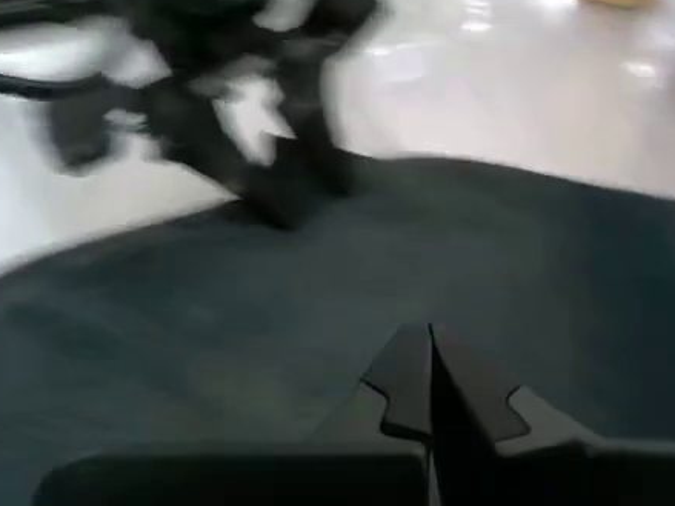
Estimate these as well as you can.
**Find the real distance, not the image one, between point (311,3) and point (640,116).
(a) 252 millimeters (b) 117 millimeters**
(a) 252 millimeters

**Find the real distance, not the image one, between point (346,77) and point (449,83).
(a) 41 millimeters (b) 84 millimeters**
(b) 84 millimeters

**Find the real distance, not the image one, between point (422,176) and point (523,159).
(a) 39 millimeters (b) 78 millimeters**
(b) 78 millimeters

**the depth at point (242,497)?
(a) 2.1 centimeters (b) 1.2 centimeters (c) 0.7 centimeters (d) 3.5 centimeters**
(d) 3.5 centimeters

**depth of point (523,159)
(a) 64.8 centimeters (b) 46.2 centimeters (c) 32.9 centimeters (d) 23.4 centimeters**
(c) 32.9 centimeters

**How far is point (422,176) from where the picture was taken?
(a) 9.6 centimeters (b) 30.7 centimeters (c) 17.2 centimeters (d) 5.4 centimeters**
(b) 30.7 centimeters

